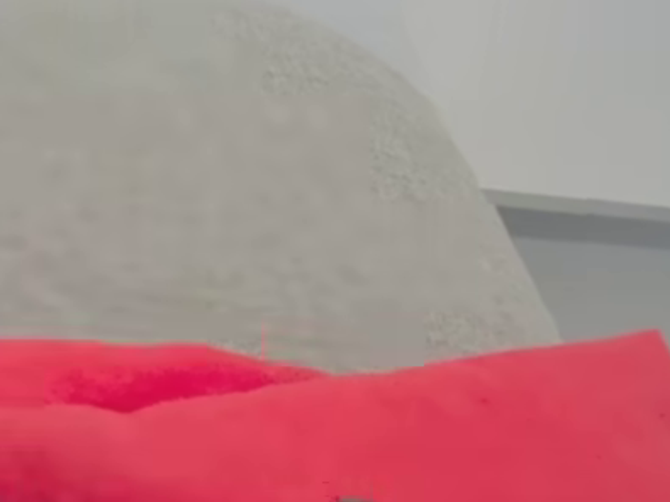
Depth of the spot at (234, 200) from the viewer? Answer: It's about 0.26 meters away.
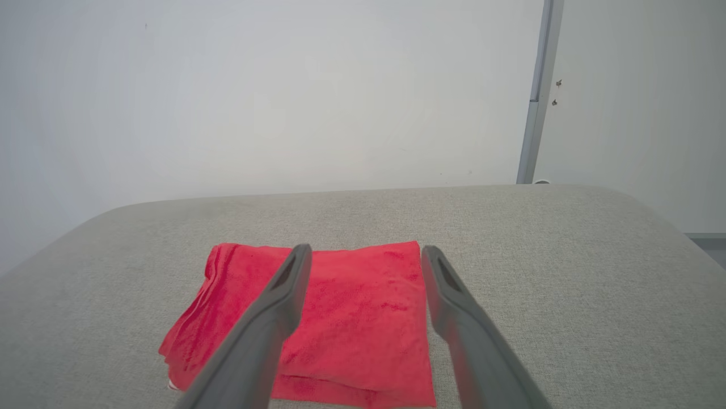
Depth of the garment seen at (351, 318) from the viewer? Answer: It's about 0.22 meters away.
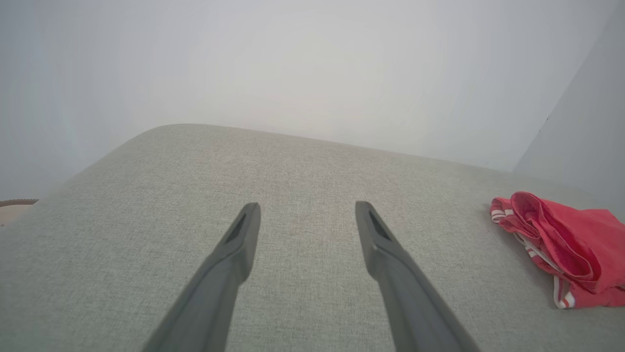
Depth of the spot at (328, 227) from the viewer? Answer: It's about 0.28 meters away.
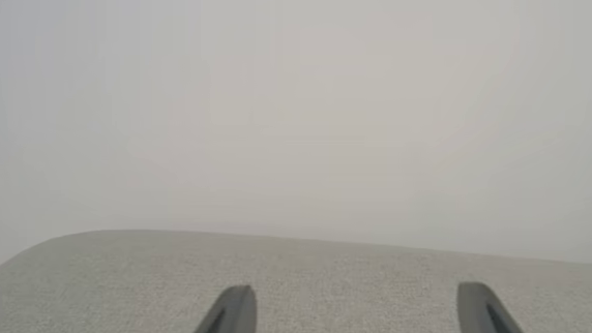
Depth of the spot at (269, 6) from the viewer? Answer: It's about 0.64 meters away.
